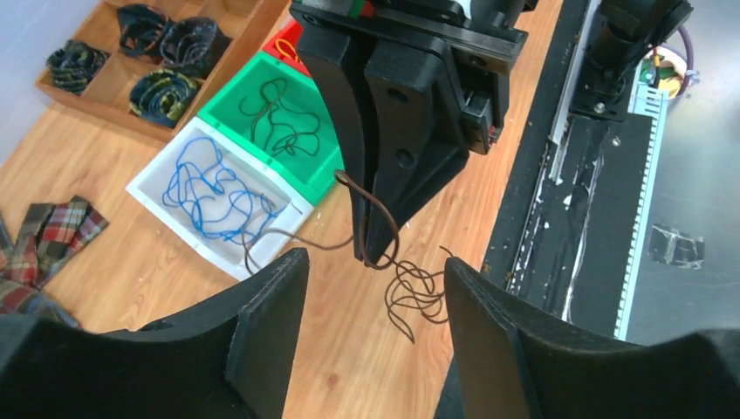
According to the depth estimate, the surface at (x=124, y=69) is five hundred seventy millimetres from the camera.
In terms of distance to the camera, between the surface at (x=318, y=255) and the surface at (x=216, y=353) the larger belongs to the surface at (x=318, y=255).
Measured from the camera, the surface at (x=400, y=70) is one hundred fourteen millimetres away.
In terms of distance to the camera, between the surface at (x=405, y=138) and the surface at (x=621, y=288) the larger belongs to the surface at (x=621, y=288).
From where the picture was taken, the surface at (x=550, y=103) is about five hundred eighteen millimetres away.
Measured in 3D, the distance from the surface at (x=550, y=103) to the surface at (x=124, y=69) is six hundred thirty-three millimetres.
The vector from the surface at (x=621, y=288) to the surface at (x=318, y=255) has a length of three hundred fifty-four millimetres.
